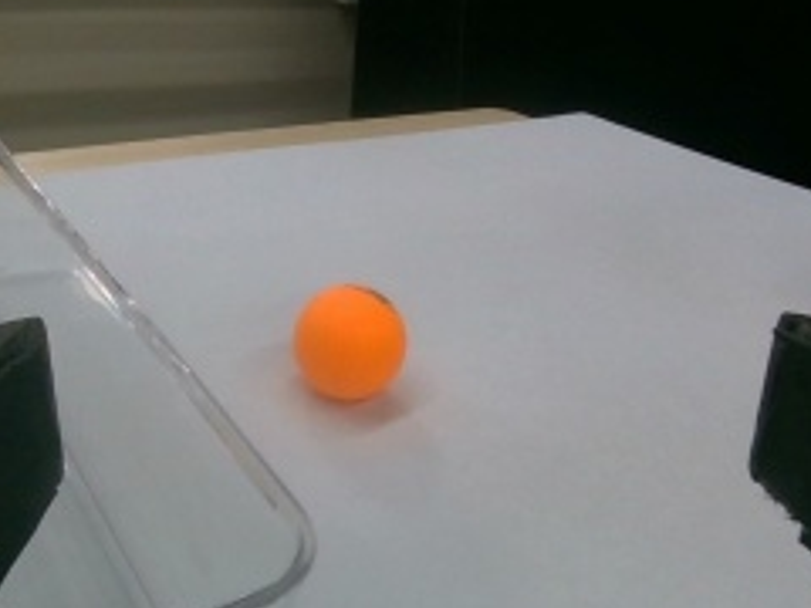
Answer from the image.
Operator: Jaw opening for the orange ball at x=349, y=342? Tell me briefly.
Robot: The width across the orange ball at x=349, y=342 works out to 3.8 centimeters.
